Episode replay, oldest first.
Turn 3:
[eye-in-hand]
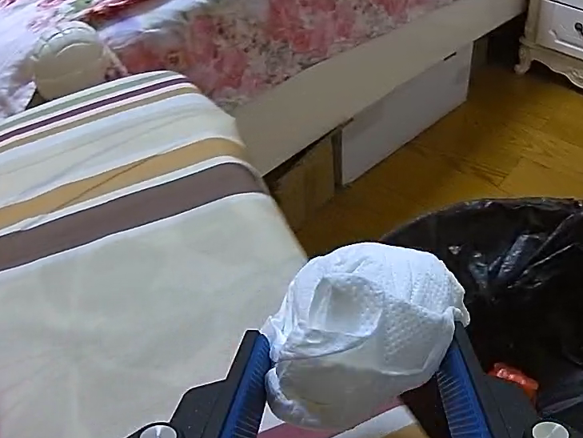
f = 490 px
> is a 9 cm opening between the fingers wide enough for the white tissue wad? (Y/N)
Y
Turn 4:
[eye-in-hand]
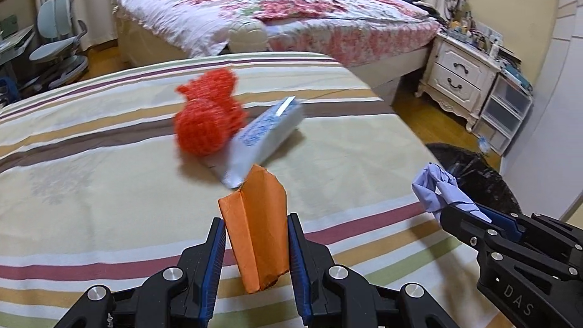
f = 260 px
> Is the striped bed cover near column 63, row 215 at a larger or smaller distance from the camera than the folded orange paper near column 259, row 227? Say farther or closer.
farther
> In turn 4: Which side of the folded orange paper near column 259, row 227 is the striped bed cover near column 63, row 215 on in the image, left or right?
left
